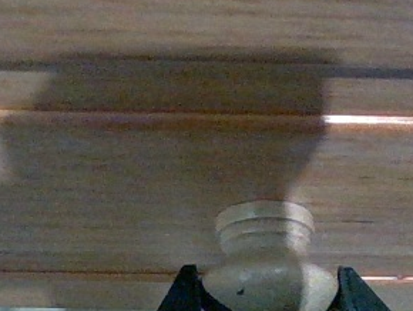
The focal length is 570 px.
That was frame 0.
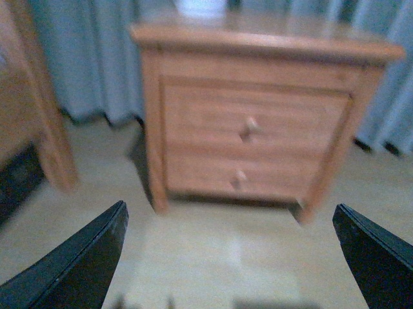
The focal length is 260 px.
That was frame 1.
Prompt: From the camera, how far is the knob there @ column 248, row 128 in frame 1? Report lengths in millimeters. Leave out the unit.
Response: 534

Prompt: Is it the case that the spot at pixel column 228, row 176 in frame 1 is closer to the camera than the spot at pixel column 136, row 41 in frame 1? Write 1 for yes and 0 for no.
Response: 0

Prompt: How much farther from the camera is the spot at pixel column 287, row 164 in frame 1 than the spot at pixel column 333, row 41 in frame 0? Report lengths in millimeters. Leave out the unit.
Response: 523

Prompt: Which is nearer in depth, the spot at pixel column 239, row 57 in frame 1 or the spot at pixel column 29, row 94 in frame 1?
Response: spot at pixel column 239, row 57 in frame 1

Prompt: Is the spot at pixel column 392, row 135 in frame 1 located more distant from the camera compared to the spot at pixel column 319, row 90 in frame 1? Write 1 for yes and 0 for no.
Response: 1

